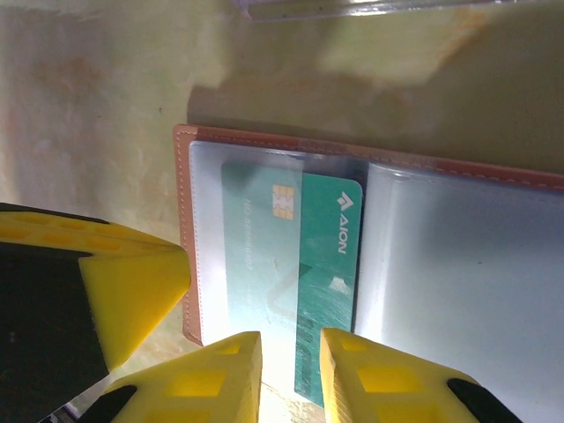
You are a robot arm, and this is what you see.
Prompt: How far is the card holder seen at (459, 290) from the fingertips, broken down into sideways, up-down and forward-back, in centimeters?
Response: 4.2 cm right; 1.9 cm up; 0.0 cm back

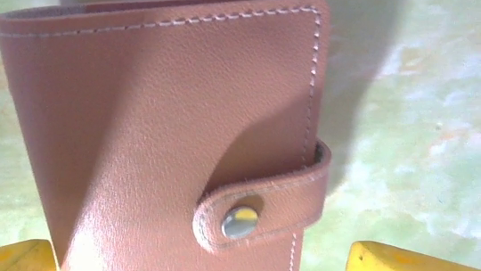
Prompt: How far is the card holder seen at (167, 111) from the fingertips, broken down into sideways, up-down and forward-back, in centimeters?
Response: 0.7 cm left; 3.8 cm up; 0.0 cm back

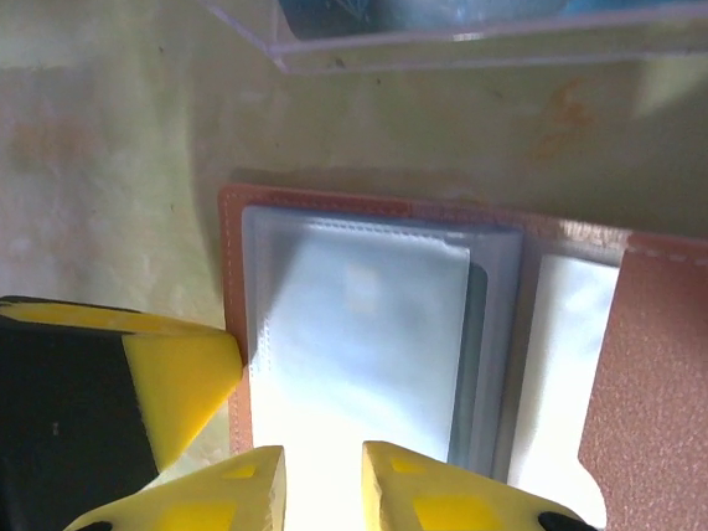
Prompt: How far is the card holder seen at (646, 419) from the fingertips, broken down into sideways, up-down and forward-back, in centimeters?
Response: 5.3 cm right; 1.7 cm up; 0.7 cm back

